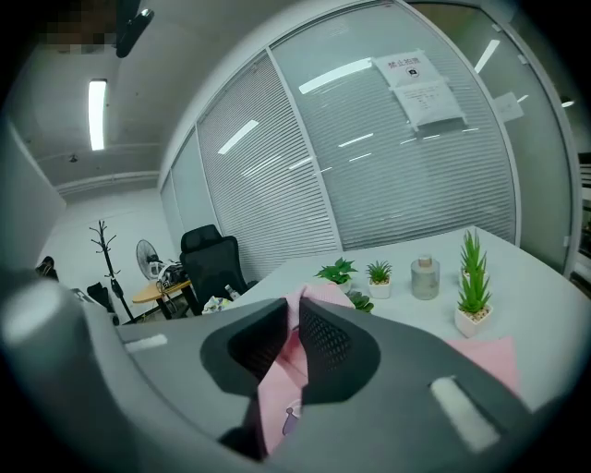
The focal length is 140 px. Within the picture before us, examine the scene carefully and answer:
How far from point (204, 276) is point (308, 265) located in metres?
0.909

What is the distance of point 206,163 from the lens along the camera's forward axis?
3.957 feet

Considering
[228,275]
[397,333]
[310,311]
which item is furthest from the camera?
[228,275]

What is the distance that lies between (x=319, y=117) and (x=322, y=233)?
2.185ft

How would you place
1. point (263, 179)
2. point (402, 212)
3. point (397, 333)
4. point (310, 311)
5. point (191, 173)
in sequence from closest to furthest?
point (397, 333), point (310, 311), point (402, 212), point (263, 179), point (191, 173)

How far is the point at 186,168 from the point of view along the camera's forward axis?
1448mm

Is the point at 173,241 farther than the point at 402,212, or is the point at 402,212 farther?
the point at 173,241

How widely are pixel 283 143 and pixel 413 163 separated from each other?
0.718m

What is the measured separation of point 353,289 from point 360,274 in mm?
86

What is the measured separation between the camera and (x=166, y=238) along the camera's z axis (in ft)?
7.831

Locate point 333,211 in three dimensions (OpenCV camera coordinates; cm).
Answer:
(21.1, -11.4, 75.1)

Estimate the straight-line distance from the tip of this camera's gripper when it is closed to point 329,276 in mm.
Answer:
295

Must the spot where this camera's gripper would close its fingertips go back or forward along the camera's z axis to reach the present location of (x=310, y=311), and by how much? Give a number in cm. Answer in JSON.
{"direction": "back", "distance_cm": 1.9}

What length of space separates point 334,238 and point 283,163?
557 mm

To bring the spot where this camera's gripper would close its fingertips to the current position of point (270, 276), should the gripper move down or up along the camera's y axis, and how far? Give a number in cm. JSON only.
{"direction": "down", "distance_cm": 17.3}

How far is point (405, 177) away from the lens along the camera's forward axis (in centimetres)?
53.8

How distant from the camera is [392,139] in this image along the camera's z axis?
0.517 m

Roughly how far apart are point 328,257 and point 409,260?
0.381 m

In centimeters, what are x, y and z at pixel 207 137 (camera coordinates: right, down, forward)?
(-90.3, -96.8, 112.8)

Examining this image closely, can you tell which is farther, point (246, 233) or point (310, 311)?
point (246, 233)

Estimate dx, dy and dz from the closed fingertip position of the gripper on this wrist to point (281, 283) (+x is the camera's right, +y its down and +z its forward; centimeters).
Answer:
(-5.5, 16.7, 46.8)

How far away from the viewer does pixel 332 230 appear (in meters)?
0.768

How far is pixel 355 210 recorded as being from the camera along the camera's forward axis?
0.697 metres

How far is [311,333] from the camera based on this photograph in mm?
85

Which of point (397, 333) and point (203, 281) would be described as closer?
point (397, 333)

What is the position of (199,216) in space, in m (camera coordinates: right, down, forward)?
(-1.156, -0.182, 1.493)

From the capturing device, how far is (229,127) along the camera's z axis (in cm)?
95.3
